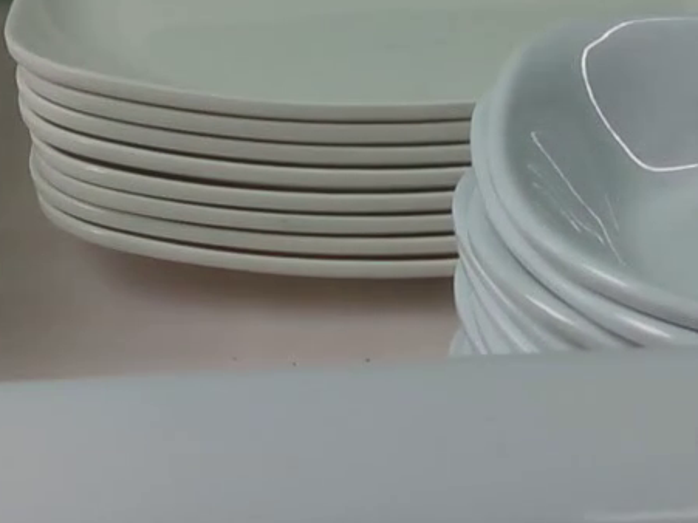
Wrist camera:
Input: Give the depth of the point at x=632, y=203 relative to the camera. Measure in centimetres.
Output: 28.7 cm
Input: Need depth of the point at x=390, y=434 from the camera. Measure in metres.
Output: 0.144 m
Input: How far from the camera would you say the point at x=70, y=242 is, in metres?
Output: 0.445 m
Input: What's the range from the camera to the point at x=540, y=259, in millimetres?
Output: 240 mm
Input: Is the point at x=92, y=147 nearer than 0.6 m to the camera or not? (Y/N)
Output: Y
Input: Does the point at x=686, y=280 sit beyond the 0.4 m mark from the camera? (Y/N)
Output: N
